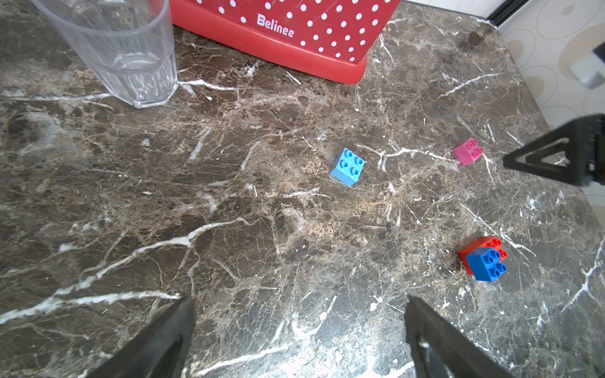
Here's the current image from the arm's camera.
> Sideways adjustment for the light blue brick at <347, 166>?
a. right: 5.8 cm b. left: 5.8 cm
a. right: 5.8 cm
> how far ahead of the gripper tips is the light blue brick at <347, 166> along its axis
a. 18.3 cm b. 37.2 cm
a. 18.3 cm
